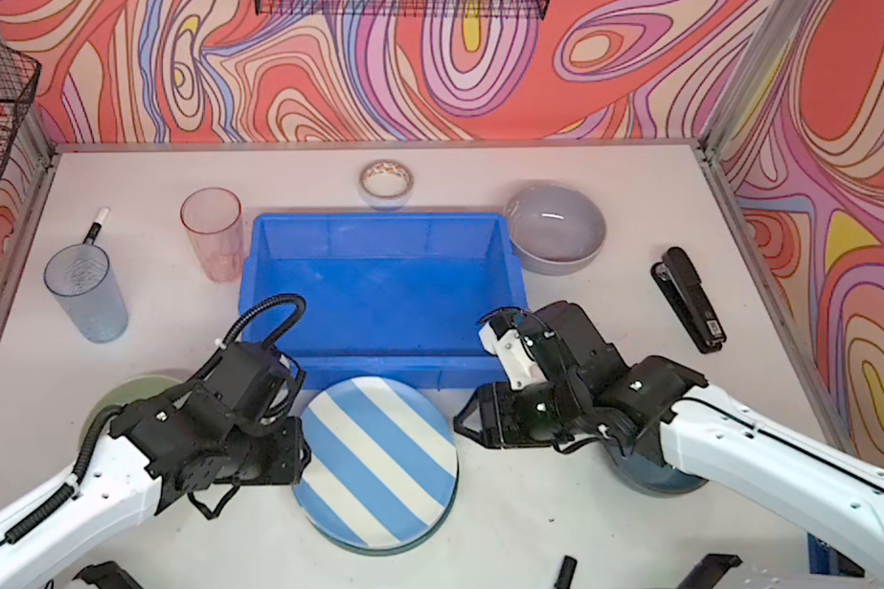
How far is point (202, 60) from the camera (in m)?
1.15
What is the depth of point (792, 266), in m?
1.07
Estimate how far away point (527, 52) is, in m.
1.16
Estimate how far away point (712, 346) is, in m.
0.98
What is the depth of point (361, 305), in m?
1.03
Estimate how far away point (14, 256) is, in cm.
113.2
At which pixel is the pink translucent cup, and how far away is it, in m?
(212, 216), 0.970 m
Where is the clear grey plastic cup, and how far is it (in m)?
(79, 278), 0.979 m
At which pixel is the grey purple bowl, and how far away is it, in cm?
(563, 228), 110.0 cm
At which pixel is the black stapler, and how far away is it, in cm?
(676, 275), 101.1 cm
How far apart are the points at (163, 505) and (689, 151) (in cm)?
108.1
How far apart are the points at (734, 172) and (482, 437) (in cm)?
80.0
